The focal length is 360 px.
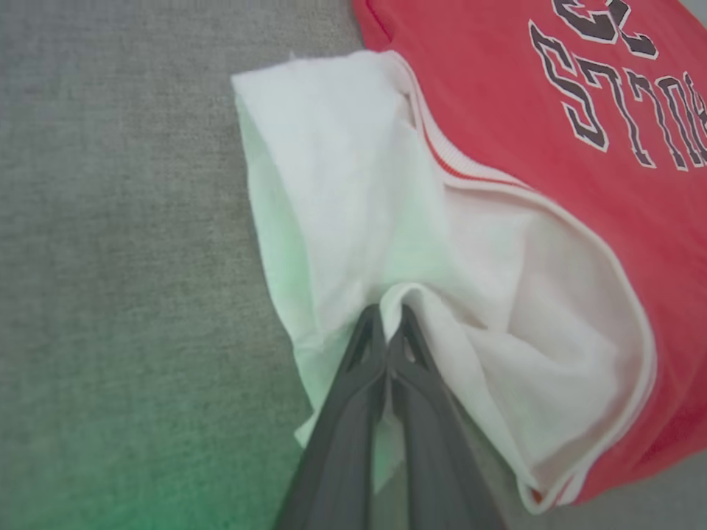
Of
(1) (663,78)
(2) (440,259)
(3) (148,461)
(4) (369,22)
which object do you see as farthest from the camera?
(1) (663,78)

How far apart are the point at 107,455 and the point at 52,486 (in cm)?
1.0

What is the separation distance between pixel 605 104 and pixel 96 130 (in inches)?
7.92

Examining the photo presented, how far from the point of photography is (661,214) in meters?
0.147

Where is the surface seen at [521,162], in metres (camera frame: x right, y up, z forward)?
(0.064, 0.040, 0.132)

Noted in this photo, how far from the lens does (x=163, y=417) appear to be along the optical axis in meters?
0.080

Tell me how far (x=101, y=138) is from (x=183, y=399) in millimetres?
67

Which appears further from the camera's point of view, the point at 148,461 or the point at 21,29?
the point at 21,29

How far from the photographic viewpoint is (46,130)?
0.301 ft

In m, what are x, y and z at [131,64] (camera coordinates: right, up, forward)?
(-0.061, 0.056, 0.103)

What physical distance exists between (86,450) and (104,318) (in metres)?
0.026

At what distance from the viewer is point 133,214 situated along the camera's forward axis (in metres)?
0.090

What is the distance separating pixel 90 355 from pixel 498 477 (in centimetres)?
10.5

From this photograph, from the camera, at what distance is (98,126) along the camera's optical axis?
95mm

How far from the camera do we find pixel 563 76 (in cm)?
15.4

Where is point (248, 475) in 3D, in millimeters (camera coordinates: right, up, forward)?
(-23, -46, 81)

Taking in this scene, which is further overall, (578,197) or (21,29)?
(578,197)

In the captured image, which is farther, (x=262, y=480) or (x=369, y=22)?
(x=369, y=22)

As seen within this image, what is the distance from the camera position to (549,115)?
14.3cm

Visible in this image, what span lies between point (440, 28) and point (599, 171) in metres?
0.090

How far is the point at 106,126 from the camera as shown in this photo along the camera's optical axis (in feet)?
0.312

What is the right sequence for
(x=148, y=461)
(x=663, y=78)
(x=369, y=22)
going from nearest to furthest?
(x=148, y=461) → (x=369, y=22) → (x=663, y=78)

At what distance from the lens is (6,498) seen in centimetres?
7.1
